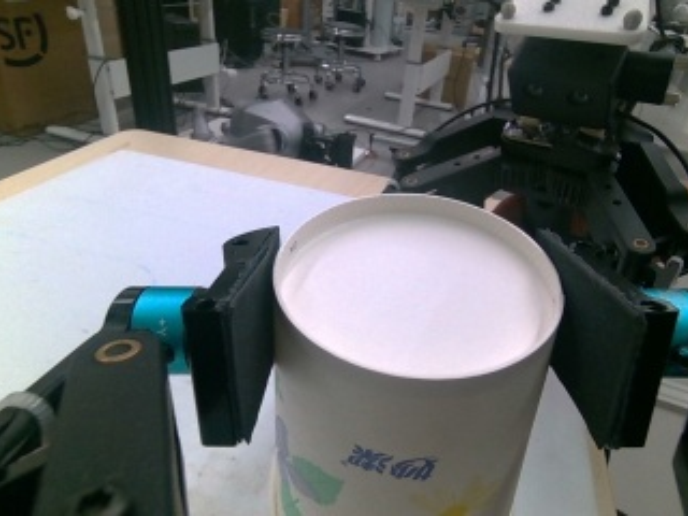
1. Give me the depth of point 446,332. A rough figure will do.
8 centimetres
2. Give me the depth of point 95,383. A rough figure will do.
6 centimetres
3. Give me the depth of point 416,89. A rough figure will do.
252 centimetres
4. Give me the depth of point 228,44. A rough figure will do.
374 centimetres
